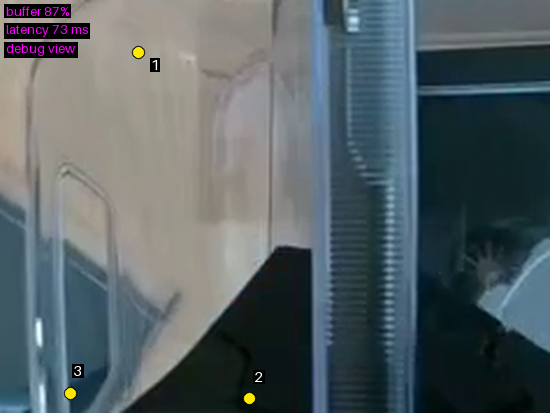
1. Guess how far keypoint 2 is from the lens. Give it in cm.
Around 6.3 cm.
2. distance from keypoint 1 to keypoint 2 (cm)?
Around 25.2 cm.
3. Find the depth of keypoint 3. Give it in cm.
Around 32.0 cm.
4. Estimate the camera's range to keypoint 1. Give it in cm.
Around 29.6 cm.
